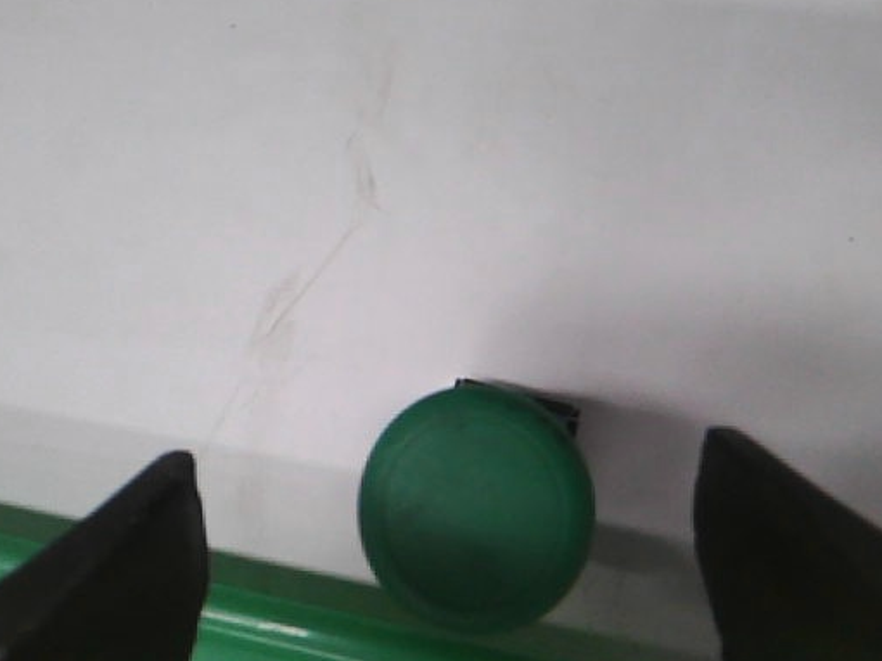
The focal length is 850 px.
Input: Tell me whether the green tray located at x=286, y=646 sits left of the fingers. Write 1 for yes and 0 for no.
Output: 1
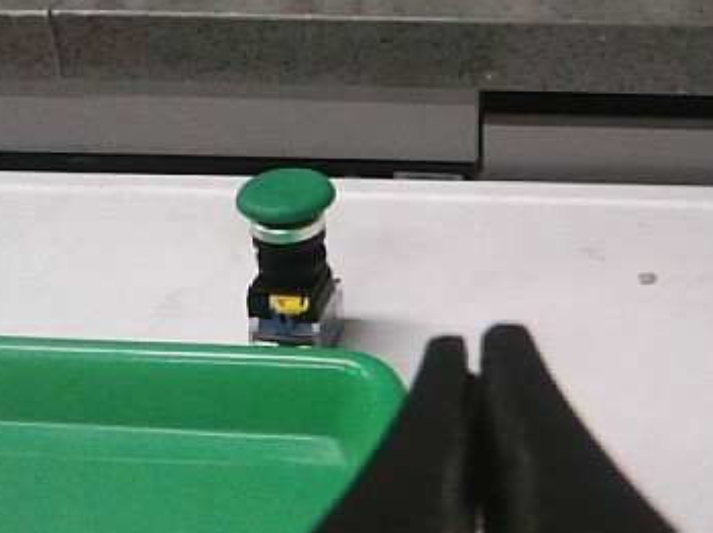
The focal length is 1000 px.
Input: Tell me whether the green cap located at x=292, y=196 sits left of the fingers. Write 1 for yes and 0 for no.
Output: 1
